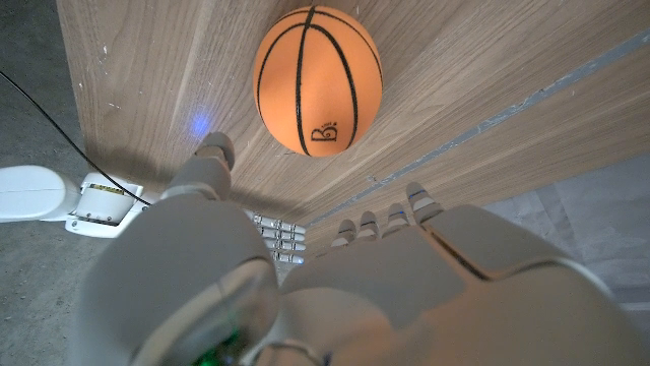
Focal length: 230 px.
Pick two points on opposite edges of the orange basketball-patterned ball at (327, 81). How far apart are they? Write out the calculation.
Actual size ≈ 10.4 cm
Endpoints: (253, 81), (382, 81)
Size in the image = 382 - 253 = 129 px
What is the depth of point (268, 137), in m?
0.353
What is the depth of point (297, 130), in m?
0.180
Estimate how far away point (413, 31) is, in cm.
22.5
